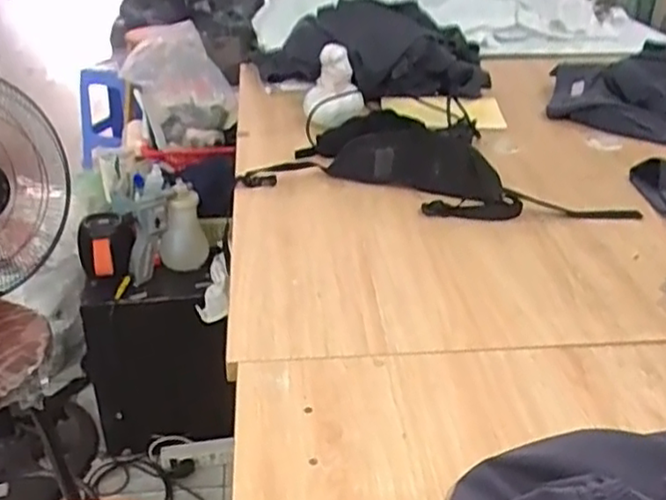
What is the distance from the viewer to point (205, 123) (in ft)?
6.214

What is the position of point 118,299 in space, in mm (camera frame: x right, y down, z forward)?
(-436, 101, 1400)

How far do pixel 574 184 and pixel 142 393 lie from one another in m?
1.036

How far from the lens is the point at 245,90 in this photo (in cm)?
143.7

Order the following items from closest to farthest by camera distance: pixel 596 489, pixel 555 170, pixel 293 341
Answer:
pixel 596 489 < pixel 293 341 < pixel 555 170

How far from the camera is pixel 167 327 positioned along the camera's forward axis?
4.810 ft

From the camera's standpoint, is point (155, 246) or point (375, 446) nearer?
point (375, 446)

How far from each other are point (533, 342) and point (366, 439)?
0.798 ft

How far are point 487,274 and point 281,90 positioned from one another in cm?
72.9

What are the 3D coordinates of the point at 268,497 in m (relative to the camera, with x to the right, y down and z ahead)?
(-0.055, 0.211, 0.588)

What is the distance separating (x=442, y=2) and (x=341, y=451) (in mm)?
1357

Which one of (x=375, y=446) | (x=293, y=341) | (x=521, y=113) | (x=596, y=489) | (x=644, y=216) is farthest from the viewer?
(x=521, y=113)

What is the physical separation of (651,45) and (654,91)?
0.153m

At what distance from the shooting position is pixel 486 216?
101.9 cm

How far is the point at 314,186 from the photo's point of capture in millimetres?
1098

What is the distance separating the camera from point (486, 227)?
39.63 inches

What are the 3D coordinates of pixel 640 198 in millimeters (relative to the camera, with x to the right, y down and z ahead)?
(480, -80, 1078)

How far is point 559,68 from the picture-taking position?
146.8 cm

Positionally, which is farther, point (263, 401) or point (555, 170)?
point (555, 170)

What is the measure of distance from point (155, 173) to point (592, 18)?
125.1 cm

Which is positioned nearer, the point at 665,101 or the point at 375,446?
the point at 375,446

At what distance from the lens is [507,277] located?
87.4cm

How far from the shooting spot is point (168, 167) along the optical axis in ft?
5.391
